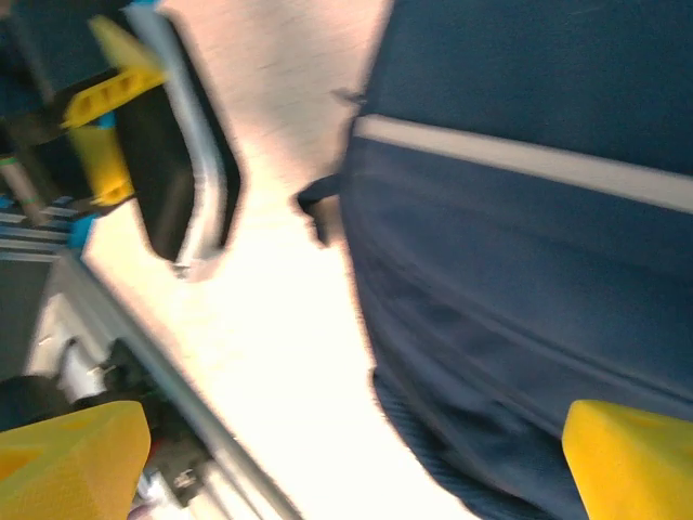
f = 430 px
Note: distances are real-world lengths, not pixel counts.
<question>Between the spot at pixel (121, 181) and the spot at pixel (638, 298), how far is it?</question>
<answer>28.0 cm</answer>
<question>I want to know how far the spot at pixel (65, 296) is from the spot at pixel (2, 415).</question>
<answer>30.7 cm</answer>
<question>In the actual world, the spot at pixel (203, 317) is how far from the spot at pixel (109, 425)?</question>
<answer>34.3 cm</answer>
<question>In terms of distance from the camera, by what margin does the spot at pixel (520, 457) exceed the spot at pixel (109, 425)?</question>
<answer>10.1 cm</answer>
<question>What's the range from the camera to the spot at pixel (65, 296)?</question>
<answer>59.3 cm</answer>
